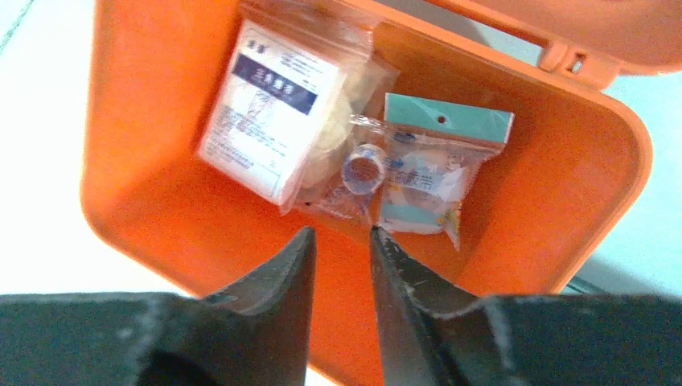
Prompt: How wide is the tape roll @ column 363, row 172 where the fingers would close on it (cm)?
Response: 3.0 centimetres wide.

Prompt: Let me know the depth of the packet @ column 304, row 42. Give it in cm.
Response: Somewhere near 20.0 centimetres.

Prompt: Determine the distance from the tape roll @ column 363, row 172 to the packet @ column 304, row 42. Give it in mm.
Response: Estimated: 88 millimetres.

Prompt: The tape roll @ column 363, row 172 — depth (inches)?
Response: Looks like 9.2 inches.

